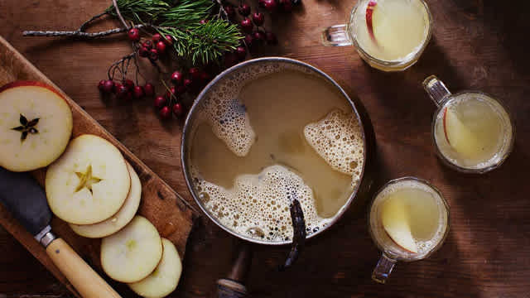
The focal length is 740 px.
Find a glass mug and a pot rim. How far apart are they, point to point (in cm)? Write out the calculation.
Glass mug: at (416, 222), depth ≈ 68.1 cm
Pot rim: at (187, 142), depth ≈ 64.9 cm
Difference across the image ≈ 22.1 cm
Depth difference = 68.1 - 64.9 = 3.2 cm
Distance = √(difference across the image² + depth difference²) = √(22.1² + 3.2²) = 22.3 cm
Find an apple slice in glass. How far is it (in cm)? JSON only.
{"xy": [397, 223], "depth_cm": 68.1}
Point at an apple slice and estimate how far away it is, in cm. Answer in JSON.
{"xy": [88, 181], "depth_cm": 69.7}
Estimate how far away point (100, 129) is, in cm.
70.4
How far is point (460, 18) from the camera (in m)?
0.693
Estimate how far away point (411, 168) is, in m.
0.698
